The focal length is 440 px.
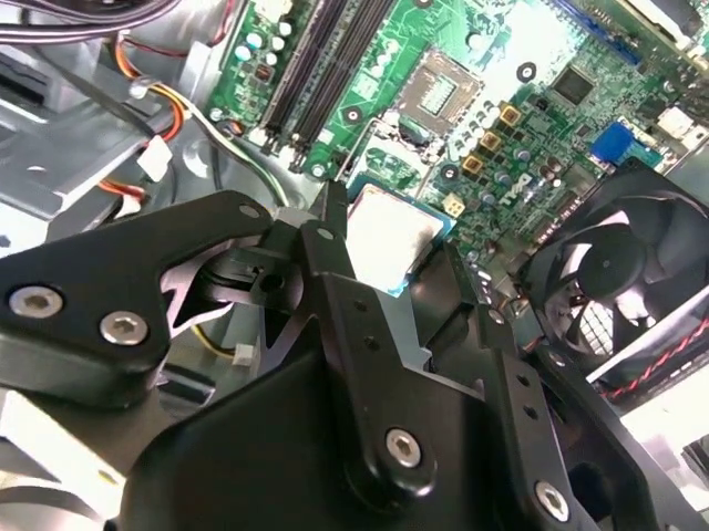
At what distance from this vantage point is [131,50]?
0.266 meters

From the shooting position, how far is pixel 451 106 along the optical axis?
0.266 metres

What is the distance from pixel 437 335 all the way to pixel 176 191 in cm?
24.9

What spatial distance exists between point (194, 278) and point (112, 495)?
5.1 centimetres

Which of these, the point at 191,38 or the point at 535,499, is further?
the point at 191,38

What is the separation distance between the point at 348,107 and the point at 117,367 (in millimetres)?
238

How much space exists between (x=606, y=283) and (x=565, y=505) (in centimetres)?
17.1

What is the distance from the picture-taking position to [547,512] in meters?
0.066

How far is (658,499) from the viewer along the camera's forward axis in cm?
8.4

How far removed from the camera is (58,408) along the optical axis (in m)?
0.062

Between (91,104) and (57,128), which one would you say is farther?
(91,104)

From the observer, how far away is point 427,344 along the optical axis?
135mm

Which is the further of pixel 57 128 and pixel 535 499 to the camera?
pixel 57 128

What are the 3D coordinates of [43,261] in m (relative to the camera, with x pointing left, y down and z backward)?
(0.049, 0.000, -0.069)

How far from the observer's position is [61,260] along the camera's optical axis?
0.071 metres

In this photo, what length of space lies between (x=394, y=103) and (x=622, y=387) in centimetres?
19.4

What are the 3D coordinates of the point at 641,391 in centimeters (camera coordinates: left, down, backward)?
(-12.6, 5.7, -19.0)

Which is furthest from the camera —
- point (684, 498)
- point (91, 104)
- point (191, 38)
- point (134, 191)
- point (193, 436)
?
point (191, 38)

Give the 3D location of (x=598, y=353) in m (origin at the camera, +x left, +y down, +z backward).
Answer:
(-0.113, 0.042, -0.201)

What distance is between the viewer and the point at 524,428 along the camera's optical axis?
81 millimetres

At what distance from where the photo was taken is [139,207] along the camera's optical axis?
0.254 m

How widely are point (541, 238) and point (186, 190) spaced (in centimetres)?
25.8

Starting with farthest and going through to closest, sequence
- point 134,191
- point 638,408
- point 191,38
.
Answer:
point 191,38 > point 134,191 > point 638,408
